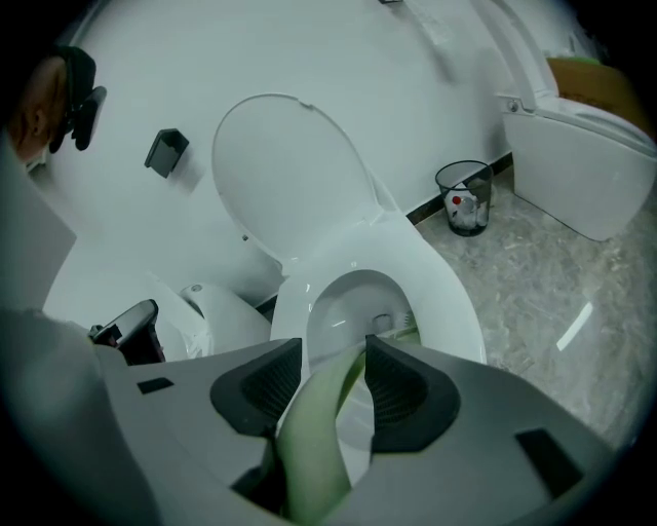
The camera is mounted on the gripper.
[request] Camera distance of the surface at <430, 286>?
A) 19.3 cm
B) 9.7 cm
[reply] A
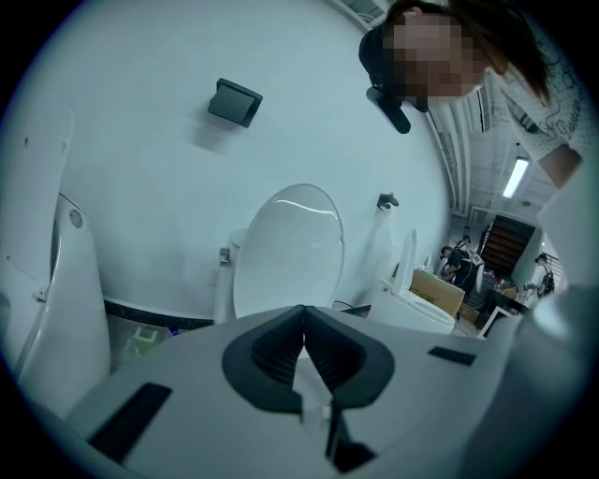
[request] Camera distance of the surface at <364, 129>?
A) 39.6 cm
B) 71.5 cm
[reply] B
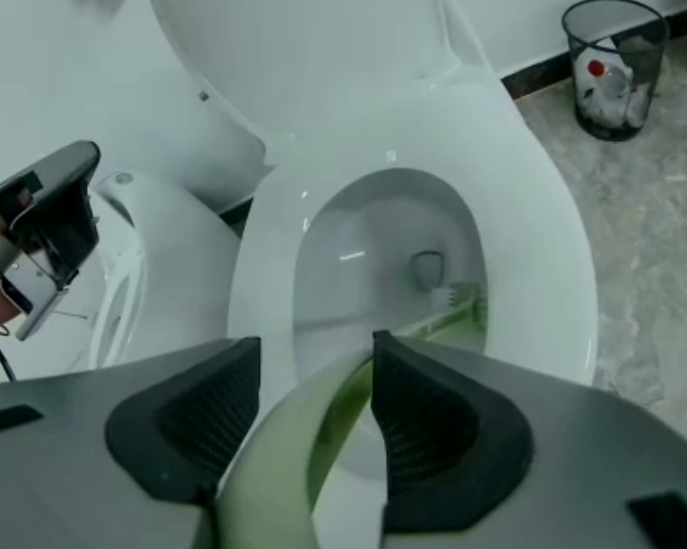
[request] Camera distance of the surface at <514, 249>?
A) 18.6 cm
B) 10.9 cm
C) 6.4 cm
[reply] A
